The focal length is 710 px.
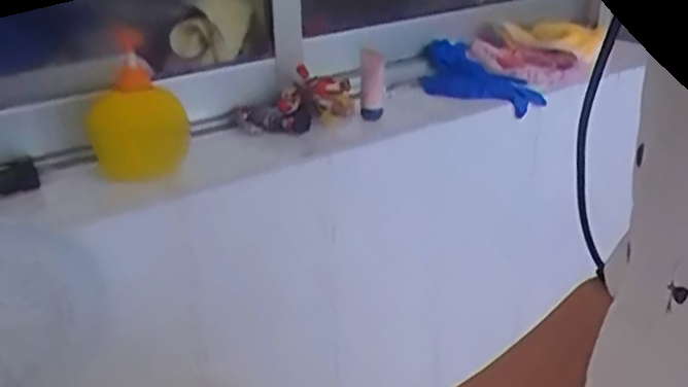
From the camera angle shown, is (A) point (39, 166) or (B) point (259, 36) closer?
(A) point (39, 166)

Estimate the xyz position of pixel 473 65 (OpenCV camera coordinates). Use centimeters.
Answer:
(20.5, -20.4, 113.5)

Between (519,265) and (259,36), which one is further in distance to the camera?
(519,265)

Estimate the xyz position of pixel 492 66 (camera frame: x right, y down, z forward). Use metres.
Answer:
(0.238, -0.204, 1.143)

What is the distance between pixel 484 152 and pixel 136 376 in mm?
619

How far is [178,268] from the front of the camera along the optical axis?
0.84m

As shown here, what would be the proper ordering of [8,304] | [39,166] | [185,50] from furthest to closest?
[185,50] > [39,166] > [8,304]

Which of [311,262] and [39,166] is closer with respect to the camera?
[39,166]

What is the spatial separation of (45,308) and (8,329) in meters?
0.04

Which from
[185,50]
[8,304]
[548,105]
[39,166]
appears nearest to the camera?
[8,304]

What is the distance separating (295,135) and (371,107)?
122 millimetres

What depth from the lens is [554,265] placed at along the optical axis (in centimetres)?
120.8

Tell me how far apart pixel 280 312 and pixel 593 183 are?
0.59 m

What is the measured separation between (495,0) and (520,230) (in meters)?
0.41

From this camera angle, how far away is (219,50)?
94.8 cm

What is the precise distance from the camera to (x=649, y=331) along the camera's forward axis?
298 millimetres

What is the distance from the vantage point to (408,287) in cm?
110.8

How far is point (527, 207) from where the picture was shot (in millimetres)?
1185

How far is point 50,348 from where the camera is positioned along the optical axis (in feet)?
2.52

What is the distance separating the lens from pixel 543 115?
3.722ft

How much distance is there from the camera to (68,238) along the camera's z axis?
28.03 inches

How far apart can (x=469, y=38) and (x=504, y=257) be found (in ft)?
1.23

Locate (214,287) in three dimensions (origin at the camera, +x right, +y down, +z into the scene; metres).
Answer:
(-0.160, 0.117, 0.885)
